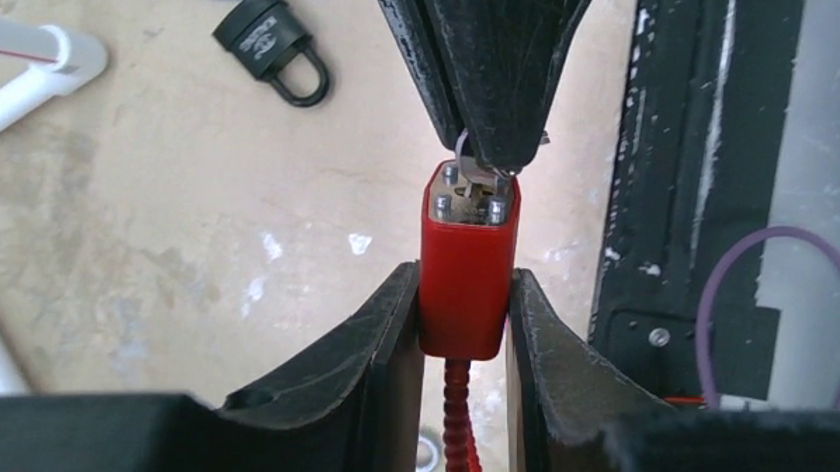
> If the image were rotated 180 degrees, which side of the red lock would the black padlock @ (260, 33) be on, left or right?
[1] right
[2] left
[1] right
> Which horizontal direction in the image must a gripper holding the black padlock go to deliver it to the red lock, left or right?
[1] left
[2] right
[2] right
> Moving straight at a fixed speed, which of the black padlock or the red lock would take the camera more seconds to touch?
[1] the black padlock
[2] the red lock
[1] the black padlock
> Dragging both straight at the camera, does the red lock reach it after the black padlock?
[1] no
[2] yes
[1] no
> If a horizontal line sweeps up the photo from its bottom edge, which would it touch first, the black padlock or the red lock?
[1] the red lock
[2] the black padlock
[1] the red lock
> Suppose you set the black padlock and the red lock one over the other. Which one could be fully concealed beneath the other, the black padlock or the red lock?
[1] the black padlock
[2] the red lock
[2] the red lock
